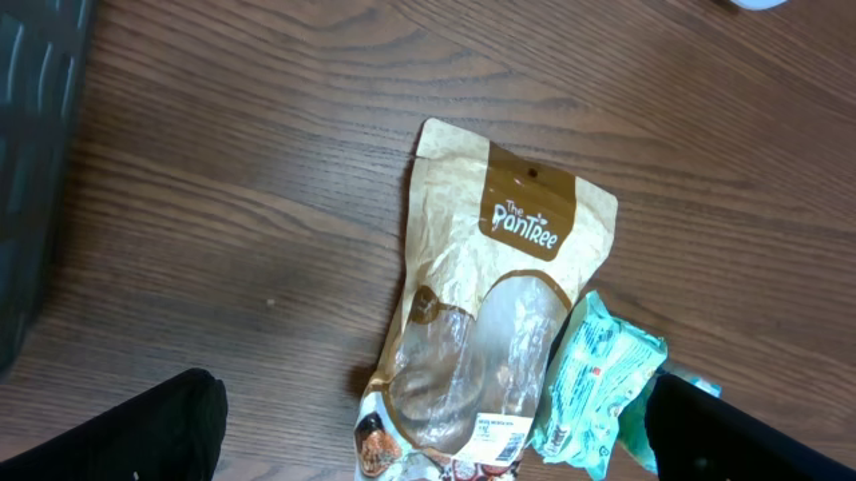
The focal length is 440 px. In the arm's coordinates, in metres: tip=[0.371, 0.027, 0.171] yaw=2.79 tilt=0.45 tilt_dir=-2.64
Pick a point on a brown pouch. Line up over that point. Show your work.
Brown pouch: pixel (510, 219)
Spot straight below the gripper: (339, 261)
Offset right in the image ≈ 0.099 m
Offset up in the image ≈ 0.027 m
Image right, in the arm's axes = (cos(yaw), sin(yaw)) = (cos(2.79), sin(2.79)) = (-0.939, 0.344)
Image up, in the arm's axes = (-sin(yaw), cos(yaw)) = (-0.344, -0.939)
Move = offset right · image right + offset up · image up = 0.099 · (-0.939, 0.344) + 0.027 · (-0.344, -0.939) = (-0.102, 0.009) m
New position = tip + move = (0.371, 0.027) + (-0.102, 0.009) = (0.269, 0.036) m
Distance to move = √((-0.102)² + 0.009²) = 0.102 m
Lined up to begin with (within 0.02 m)? 0.102 ≥ 0.02, so no
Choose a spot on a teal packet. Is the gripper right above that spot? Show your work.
Teal packet: pixel (610, 356)
Spot straight below the gripper: (339, 261)
Offset right in the image ≈ 0.178 m
Offset up in the image ≈ -0.067 m
Image right, in the arm's axes = (cos(yaw), sin(yaw)) = (cos(2.79), sin(2.79)) = (-0.939, 0.344)
Image up, in the arm's axes = (-sin(yaw), cos(yaw)) = (-0.344, -0.939)
Move = offset right · image right + offset up · image up = 0.178 · (-0.939, 0.344) + (-0.067) · (-0.344, -0.939) = (-0.144, 0.124) m
New position = tip + move = (0.371, 0.027) + (-0.144, 0.124) = (0.227, 0.151) m
Distance to move = √((-0.144)² + 0.124²) = 0.190 m
Lined up (within 0.02 m)? 0.190 ≥ 0.02, so no
